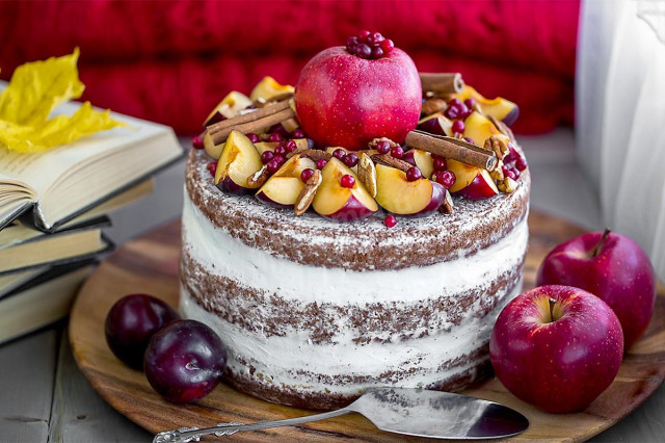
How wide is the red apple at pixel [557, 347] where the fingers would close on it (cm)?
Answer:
I'd estimate 6.8 centimeters.
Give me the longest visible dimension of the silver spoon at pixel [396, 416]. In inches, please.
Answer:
7.5 inches end to end.
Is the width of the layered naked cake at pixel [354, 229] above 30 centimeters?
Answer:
no
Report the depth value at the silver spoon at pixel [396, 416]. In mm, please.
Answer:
It's roughly 659 millimeters from the lens.
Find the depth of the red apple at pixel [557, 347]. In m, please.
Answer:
Maybe 0.645 meters.
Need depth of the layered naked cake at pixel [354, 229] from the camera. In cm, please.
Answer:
It's roughly 64.4 centimeters from the lens.
